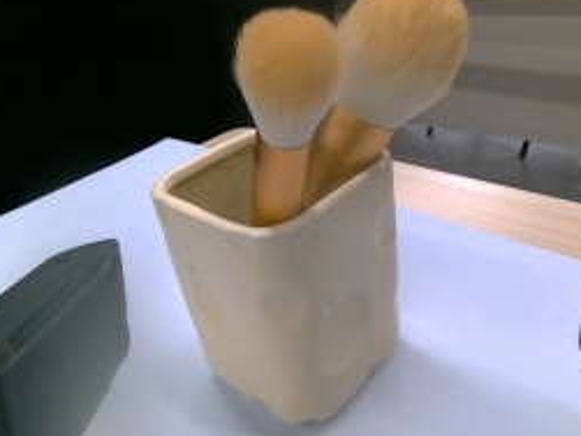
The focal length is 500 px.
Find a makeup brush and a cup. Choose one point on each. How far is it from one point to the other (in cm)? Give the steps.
Makeup brush: pixel (288, 56), depth ~ 12.9 cm
Cup: pixel (288, 284), depth ~ 17.9 cm
Offset in the image plane ~ 6.4 cm
Depth offset = 17.9 - 12.9 = 5.0 cm
Straight-line distance = sqrt(offset in the image plane**2 + depth offset**2) = sqrt(6.4**2 + 5.0**2) = 8.1 cm
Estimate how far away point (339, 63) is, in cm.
13.6
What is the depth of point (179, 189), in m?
0.217
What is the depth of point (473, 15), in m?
1.310
